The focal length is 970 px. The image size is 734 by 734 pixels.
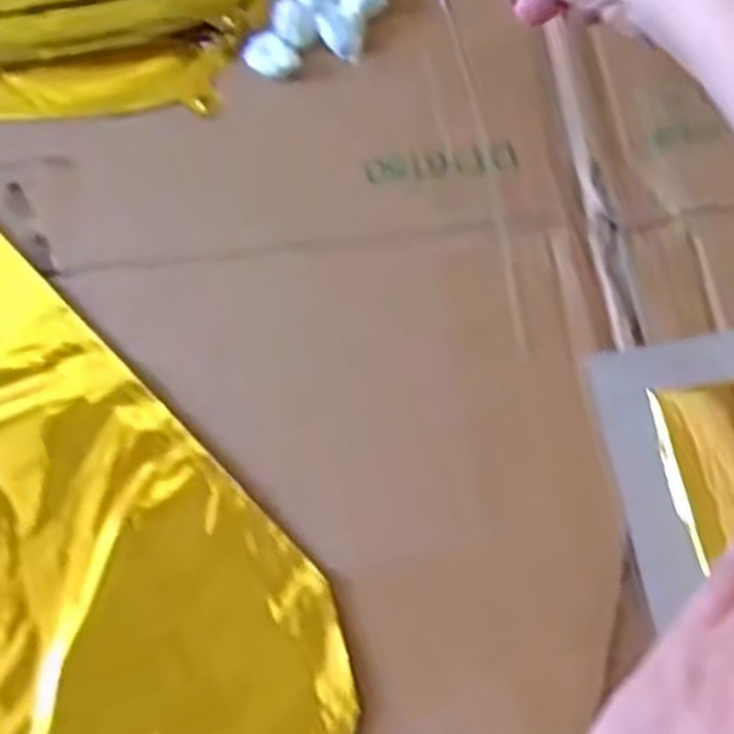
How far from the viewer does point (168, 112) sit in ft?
1.407

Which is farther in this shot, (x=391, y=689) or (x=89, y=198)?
(x=89, y=198)

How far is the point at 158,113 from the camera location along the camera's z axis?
0.428 metres

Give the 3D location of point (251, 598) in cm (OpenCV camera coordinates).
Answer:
(-3.8, 7.8, 33.5)

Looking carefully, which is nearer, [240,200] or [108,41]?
[240,200]

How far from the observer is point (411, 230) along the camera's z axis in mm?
391

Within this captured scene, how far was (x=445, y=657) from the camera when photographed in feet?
1.074

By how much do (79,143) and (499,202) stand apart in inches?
7.07

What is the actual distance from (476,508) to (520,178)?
0.470ft

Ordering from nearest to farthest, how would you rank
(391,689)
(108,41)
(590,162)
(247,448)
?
1. (391,689)
2. (247,448)
3. (590,162)
4. (108,41)

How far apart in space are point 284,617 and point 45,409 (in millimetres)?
119

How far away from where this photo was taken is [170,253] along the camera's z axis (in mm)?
400

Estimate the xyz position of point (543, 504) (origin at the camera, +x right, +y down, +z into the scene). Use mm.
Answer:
(64, 49, 342)

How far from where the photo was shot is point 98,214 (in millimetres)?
410

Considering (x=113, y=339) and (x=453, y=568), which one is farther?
(x=113, y=339)

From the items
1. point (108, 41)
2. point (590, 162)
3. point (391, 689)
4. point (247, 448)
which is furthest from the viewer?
point (108, 41)

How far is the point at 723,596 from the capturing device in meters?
0.300

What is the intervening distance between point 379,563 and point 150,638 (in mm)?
79

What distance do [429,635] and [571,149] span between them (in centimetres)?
20.9

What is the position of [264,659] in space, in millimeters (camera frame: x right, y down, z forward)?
(-32, 97, 327)

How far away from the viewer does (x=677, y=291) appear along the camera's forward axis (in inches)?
14.66

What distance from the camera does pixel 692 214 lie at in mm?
380

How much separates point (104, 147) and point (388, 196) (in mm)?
123
